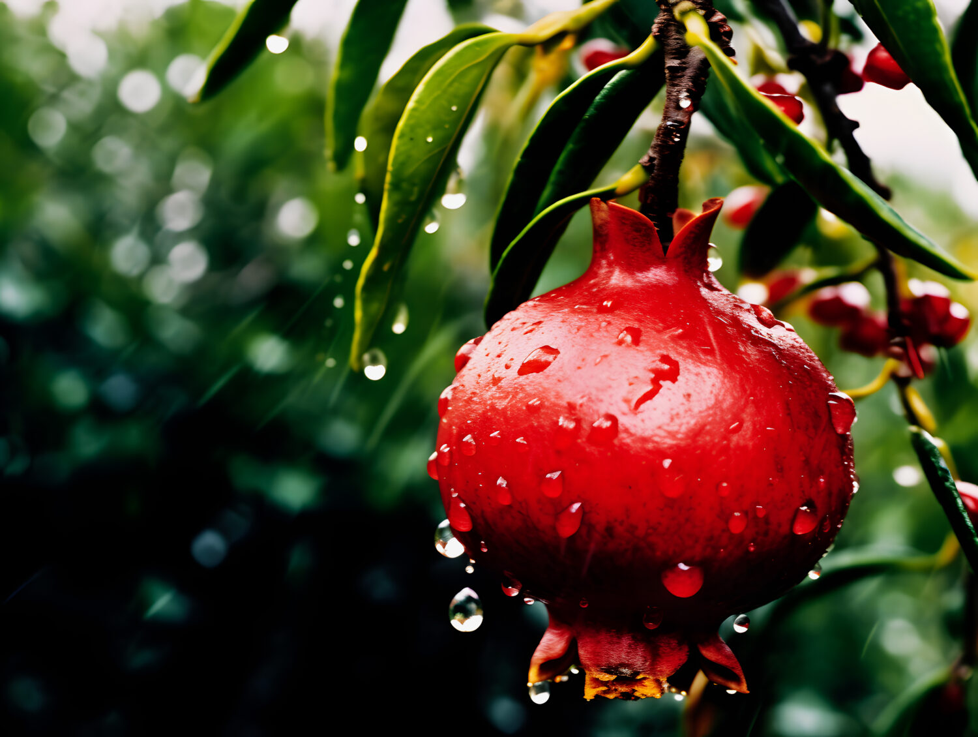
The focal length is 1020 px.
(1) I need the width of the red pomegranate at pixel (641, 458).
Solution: 0.08m
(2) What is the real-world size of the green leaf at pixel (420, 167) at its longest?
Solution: 0.08m
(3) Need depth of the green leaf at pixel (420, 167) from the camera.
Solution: 0.24m
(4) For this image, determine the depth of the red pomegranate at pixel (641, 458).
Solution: 0.19m
